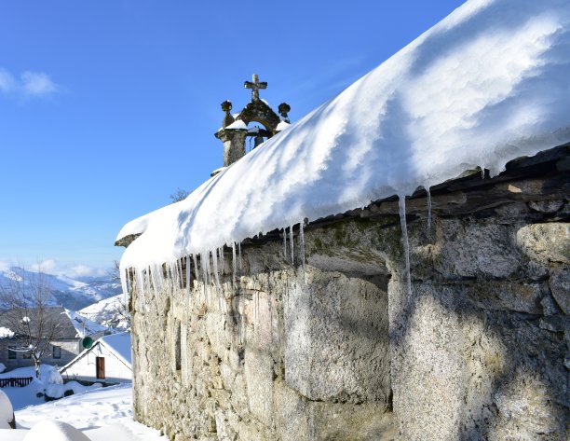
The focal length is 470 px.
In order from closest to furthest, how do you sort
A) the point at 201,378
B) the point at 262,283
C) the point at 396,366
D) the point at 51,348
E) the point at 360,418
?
the point at 396,366, the point at 360,418, the point at 262,283, the point at 201,378, the point at 51,348

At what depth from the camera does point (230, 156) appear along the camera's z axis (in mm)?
8195

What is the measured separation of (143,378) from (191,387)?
1653 millimetres

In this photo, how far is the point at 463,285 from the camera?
3.49 feet

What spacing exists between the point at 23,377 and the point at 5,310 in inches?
212

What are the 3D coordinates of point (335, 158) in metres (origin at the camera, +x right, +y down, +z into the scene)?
(0.12, -0.15, 1.14)

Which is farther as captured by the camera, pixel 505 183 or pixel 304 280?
pixel 304 280

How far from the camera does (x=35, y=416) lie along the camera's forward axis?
21.8 ft

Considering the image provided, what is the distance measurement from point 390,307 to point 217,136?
25.2 feet

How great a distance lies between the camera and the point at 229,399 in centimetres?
237

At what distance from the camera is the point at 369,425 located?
151 cm

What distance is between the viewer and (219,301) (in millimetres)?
2520

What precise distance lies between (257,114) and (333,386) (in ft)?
24.7

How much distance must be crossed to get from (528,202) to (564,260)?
0.13m

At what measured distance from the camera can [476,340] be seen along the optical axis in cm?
103

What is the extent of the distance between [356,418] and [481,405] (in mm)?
608

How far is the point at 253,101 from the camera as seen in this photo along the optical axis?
8.77m

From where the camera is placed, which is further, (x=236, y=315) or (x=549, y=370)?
(x=236, y=315)

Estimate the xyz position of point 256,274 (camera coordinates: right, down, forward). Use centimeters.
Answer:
(-13, 24, 208)

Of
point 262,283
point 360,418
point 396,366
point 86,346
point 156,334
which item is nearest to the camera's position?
point 396,366

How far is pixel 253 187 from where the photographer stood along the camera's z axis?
5.23 feet

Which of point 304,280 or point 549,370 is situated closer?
point 549,370

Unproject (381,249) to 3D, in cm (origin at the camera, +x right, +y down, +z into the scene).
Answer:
(27, 8, 130)
